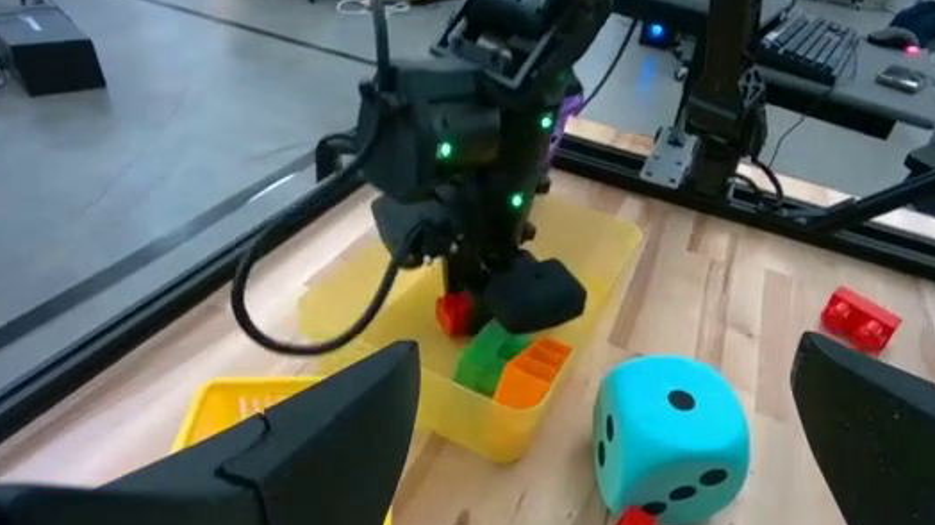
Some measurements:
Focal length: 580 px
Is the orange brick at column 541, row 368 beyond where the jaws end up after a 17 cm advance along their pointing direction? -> Yes
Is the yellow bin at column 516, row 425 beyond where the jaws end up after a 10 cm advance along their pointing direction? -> Yes
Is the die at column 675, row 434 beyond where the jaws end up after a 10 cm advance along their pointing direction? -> Yes
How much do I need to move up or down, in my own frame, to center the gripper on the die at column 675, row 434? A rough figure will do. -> 15 cm down
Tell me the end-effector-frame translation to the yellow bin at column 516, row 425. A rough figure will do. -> 3 cm to the left, then 16 cm down, then 20 cm forward
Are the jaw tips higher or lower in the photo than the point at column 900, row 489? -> Higher
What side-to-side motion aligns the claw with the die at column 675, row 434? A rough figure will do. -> 6 cm to the right
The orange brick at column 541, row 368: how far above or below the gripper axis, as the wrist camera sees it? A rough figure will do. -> 14 cm down
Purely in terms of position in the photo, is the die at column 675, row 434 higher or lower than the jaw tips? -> Lower
